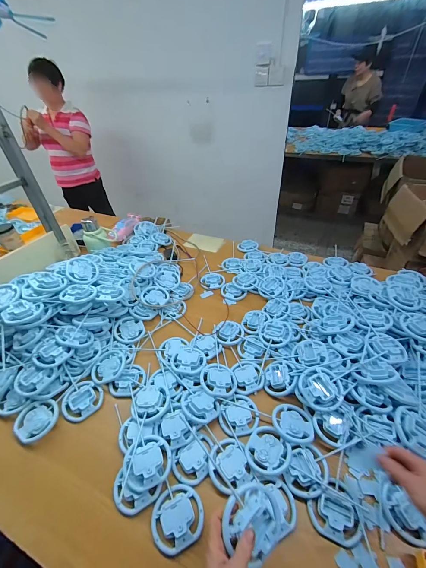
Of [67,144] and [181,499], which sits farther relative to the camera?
[67,144]

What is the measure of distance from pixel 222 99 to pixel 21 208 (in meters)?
1.746

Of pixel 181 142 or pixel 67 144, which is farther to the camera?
pixel 181 142

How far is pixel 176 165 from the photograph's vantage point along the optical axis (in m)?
2.529

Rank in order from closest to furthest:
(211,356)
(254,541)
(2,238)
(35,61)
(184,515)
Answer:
1. (254,541)
2. (184,515)
3. (211,356)
4. (2,238)
5. (35,61)

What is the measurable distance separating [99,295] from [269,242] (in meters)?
1.953

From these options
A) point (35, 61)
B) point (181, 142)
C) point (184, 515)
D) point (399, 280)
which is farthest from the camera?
point (181, 142)

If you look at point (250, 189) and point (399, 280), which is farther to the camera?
point (250, 189)

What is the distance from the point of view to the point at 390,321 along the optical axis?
78.8 cm

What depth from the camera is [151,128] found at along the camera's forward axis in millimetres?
2337

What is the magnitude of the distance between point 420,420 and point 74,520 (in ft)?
2.607

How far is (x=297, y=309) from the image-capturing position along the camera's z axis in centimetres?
94.3

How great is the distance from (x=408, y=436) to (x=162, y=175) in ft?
8.893

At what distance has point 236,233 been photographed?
268.1cm

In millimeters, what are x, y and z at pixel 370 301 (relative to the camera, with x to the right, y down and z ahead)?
(561, 60, 888)

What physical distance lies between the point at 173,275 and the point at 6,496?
2.570 feet

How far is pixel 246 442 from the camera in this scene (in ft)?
2.040

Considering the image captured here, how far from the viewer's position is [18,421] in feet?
2.208

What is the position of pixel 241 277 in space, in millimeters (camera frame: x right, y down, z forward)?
(118, -29, 1053)

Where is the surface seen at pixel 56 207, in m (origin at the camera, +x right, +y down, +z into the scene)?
(-1.191, -0.582, 1.895)

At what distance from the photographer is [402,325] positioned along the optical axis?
76.2cm

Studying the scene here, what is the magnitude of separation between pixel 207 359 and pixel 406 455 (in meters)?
0.502

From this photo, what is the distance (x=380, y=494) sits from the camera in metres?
0.547
